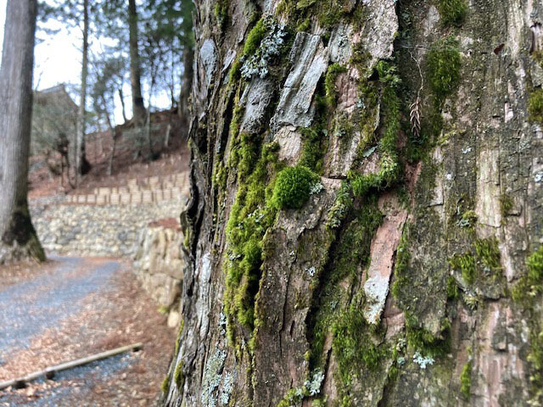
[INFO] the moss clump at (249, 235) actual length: 16.4 centimeters
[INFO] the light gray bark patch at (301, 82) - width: 2.6 centimeters
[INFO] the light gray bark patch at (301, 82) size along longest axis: 7.8 centimeters
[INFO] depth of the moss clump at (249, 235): 41.8 centimeters
